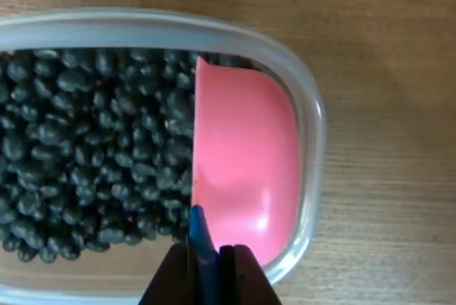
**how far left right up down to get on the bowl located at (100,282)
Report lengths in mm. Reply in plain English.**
49 mm left and 82 mm down to line up with the bowl.

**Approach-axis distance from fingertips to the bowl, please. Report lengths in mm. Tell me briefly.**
Looks like 73 mm.

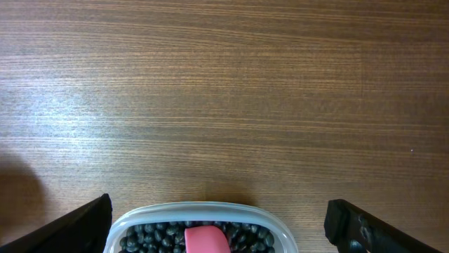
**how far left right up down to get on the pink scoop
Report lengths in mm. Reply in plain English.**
13 mm left and 91 mm down to line up with the pink scoop.

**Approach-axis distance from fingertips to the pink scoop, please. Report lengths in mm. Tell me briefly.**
Looks like 57 mm.

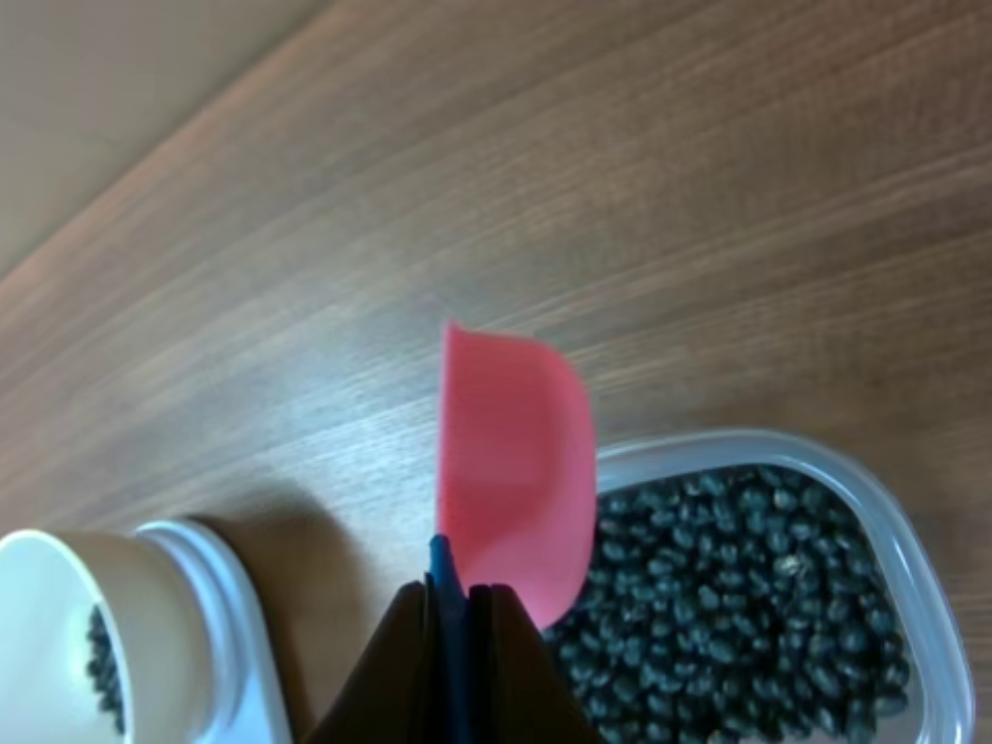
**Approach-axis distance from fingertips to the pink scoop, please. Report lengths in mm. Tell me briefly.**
Looks like 34 mm.

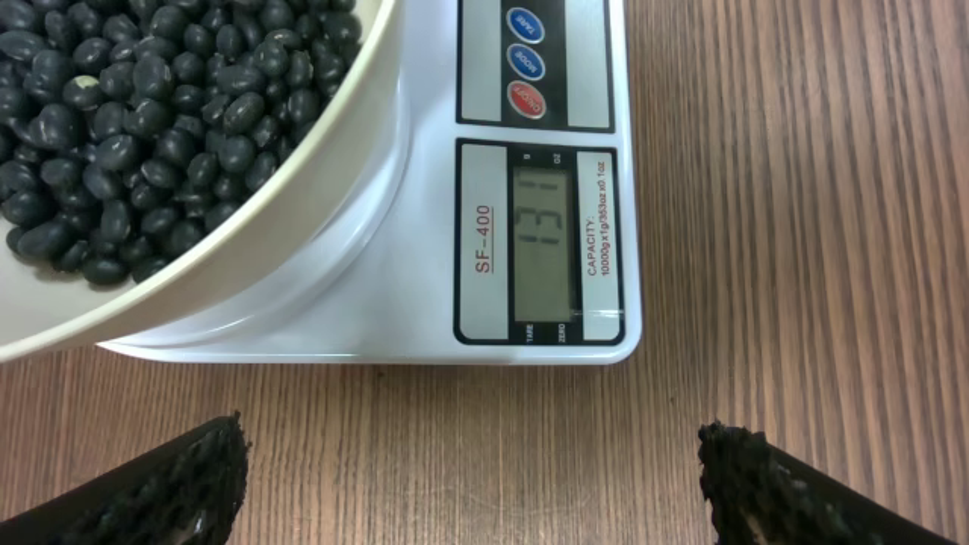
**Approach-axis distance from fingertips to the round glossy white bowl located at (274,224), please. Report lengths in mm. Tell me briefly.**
Looks like 5 mm.

